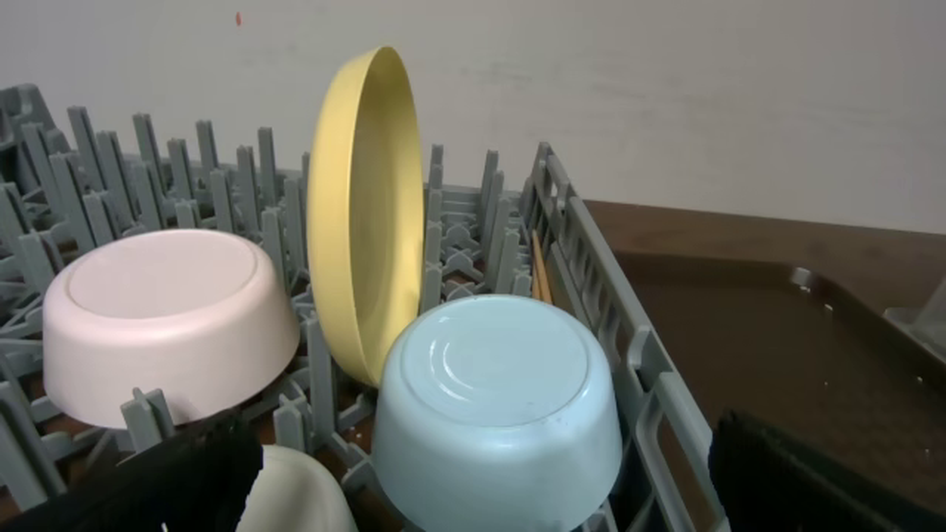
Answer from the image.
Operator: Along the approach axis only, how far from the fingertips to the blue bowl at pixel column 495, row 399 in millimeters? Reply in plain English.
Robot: The blue bowl is 74mm ahead.
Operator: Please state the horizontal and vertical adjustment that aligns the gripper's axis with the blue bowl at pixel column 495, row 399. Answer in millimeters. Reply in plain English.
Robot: You'd move 8mm to the right and 56mm down.
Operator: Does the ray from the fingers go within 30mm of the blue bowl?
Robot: no
